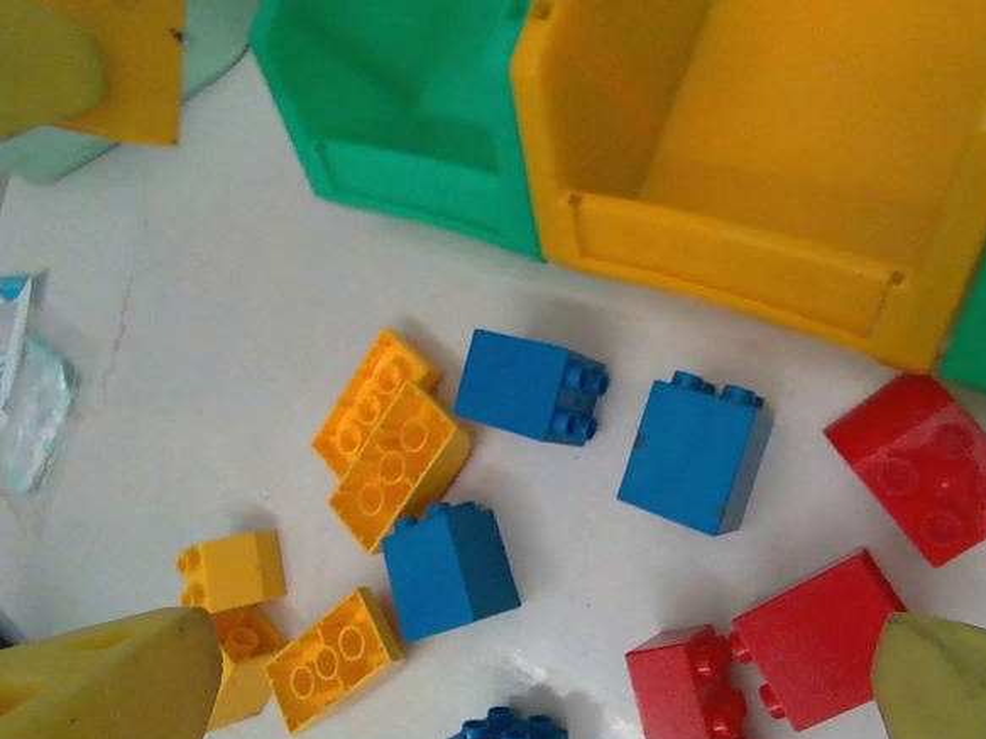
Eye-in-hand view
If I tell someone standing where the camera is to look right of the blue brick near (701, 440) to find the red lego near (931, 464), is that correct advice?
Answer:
yes
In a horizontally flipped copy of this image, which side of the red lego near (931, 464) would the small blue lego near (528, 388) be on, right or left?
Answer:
right
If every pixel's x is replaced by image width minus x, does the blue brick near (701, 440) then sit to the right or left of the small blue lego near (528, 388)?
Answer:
left
